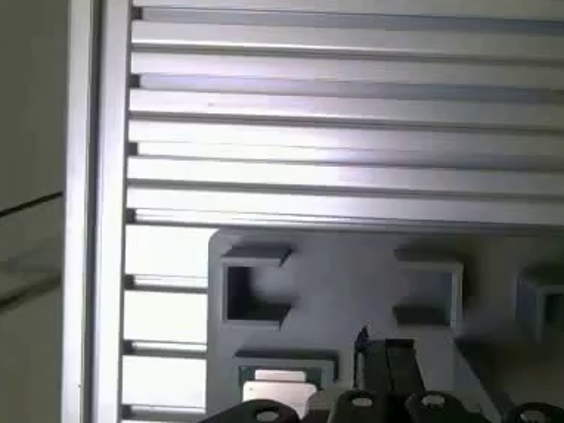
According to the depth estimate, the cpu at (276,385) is 13.1 in from the camera.
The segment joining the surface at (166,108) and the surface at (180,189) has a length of 1.9 in.
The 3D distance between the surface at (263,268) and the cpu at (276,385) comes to 2.6 in.
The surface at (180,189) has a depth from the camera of 13.9 in.
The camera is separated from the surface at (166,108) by 13.8 in.
